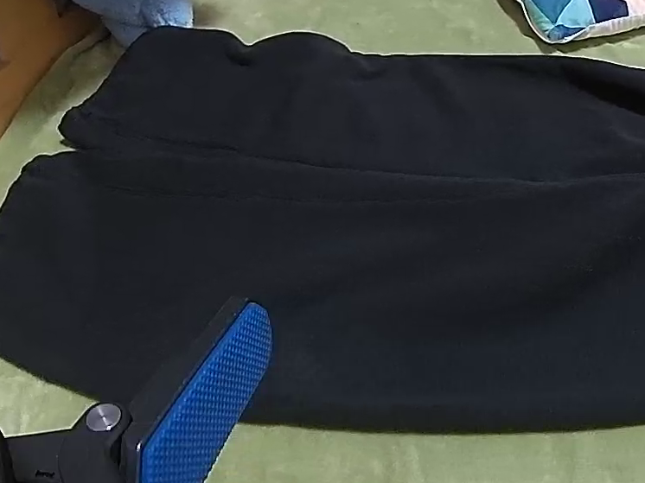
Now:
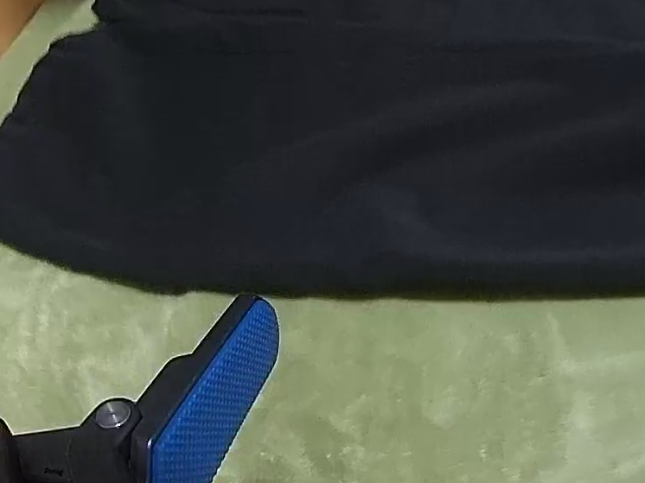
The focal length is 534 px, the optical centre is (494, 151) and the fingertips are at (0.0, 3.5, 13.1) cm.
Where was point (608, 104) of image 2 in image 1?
[490, 251]
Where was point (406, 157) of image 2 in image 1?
[308, 302]
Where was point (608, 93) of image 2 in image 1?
[492, 240]
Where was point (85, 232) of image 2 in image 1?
[56, 347]
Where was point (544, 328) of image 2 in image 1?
[406, 459]
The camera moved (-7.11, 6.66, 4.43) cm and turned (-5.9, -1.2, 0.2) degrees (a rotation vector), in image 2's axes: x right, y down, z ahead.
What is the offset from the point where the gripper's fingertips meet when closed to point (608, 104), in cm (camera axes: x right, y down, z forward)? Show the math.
Same point in image 1: (490, 251)
Lens distortion: small
Corrected for the turn = (490, 251) rotated by (5.9, 1.2, -0.2) degrees = (501, 195)
Shift in x = 501 - 608 = -107 px
Pixels from centre = 501 - 494 = 7 px
Depth = (focal length * move right - pixels from centre * move ahead) / shift = (534 * (-7.11) - 7 * 4.43) / (-107) = (-3796.74 - 31.01) / (-107) = -3827.75 / (-107) = 35.8 cm
Right of the camera ~ 7.8 cm
Down from the camera ~ -3.3 cm
Offset = (right, down, depth) - fingertips = (7.8, -3.3, 35.8) - (0.0, 3.5, 13.1) = (7.8, -6.8, 22.7) cm
Between the fingers? no
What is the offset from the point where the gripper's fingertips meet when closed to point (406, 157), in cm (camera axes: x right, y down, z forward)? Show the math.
Same point in image 1: (308, 302)
Lens distortion: too large to triangulate
Estimated depth ~ 31.5 cm
Right of the camera = (x - centre x) * depth / focal length = (406 - 494) * 31.5 / 534 = -5.2 cm
Down from the camera = (y - centre y) * depth / focal length = (157 - 151) * 31.5 / 534 = 0.4 cm
Offset = (right, down, depth) - fingertips = (-5.2, 0.4, 31.5) - (0.0, 3.5, 13.1) = (-5.2, -3.1, 18.4) cm
Between the fingers? no
